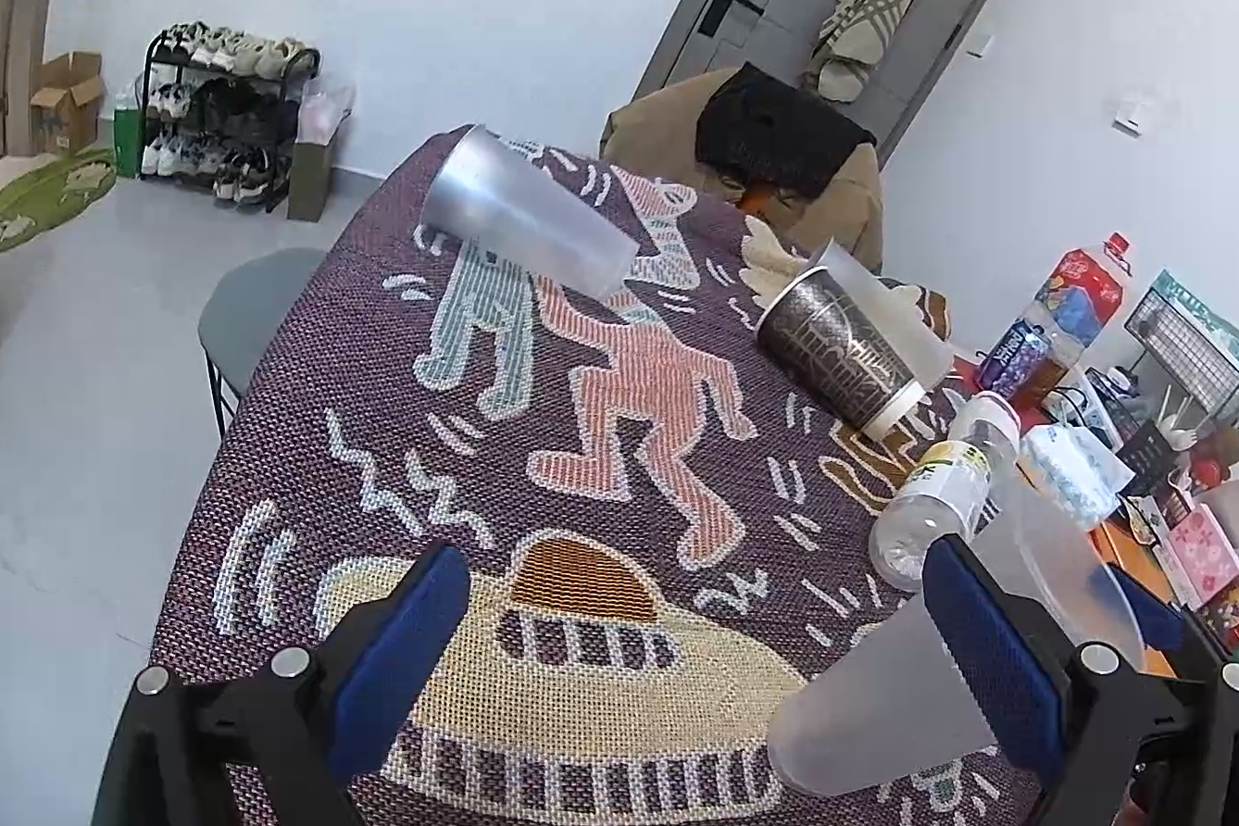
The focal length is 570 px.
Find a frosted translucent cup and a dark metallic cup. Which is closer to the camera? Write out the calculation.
Frosted translucent cup: pixel (485, 196), depth ≈ 36.7 cm
Dark metallic cup: pixel (814, 330), depth ≈ 44.6 cm
Compare the depths: 36.7 < 44.6
Closer: frosted translucent cup
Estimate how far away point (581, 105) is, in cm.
162.8
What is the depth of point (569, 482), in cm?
29.4
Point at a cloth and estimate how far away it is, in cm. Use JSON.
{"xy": [856, 37], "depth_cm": 143.1}
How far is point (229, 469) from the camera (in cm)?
17.6
